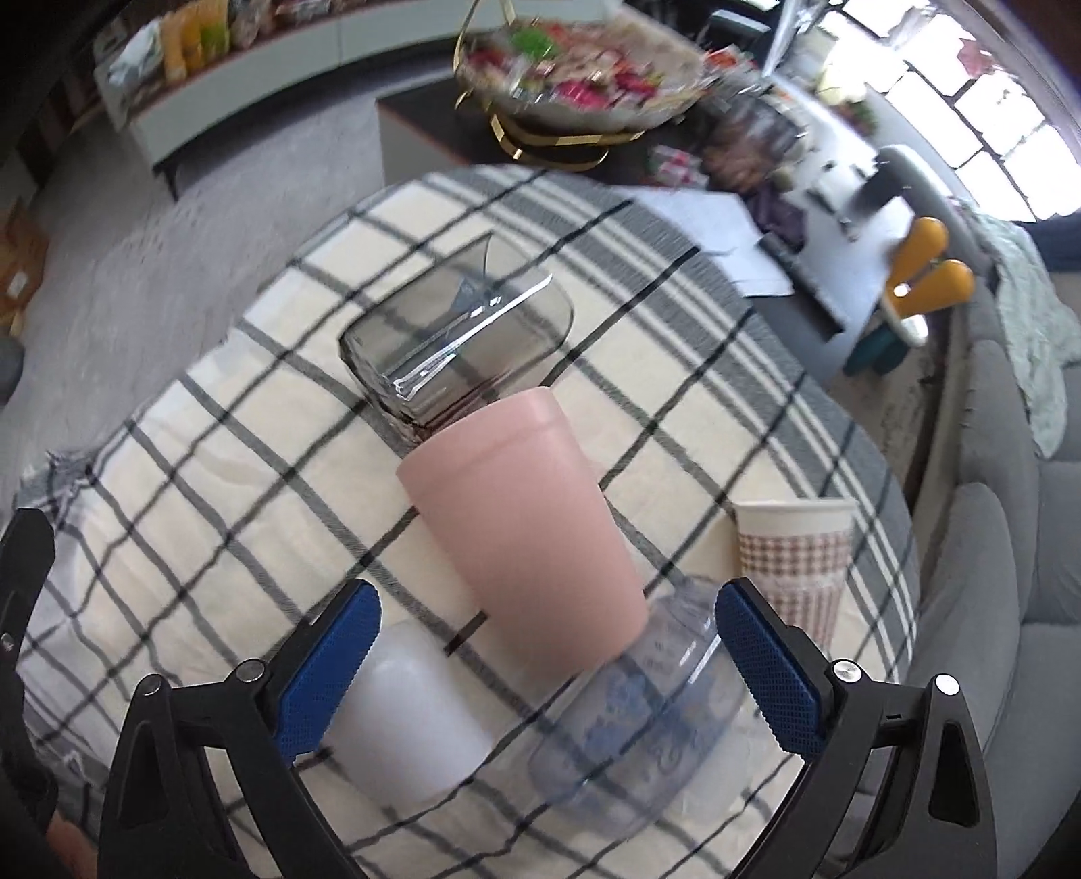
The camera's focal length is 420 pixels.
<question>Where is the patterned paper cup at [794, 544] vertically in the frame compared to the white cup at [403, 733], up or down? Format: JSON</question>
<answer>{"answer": "up"}</answer>
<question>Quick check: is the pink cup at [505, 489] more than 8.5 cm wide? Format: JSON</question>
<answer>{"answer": false}</answer>
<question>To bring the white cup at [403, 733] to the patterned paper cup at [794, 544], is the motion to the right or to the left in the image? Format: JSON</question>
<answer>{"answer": "right"}</answer>
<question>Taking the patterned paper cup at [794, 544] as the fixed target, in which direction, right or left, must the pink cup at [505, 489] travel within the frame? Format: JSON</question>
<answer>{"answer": "right"}</answer>
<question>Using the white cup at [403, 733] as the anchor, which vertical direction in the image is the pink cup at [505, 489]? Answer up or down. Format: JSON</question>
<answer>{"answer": "up"}</answer>
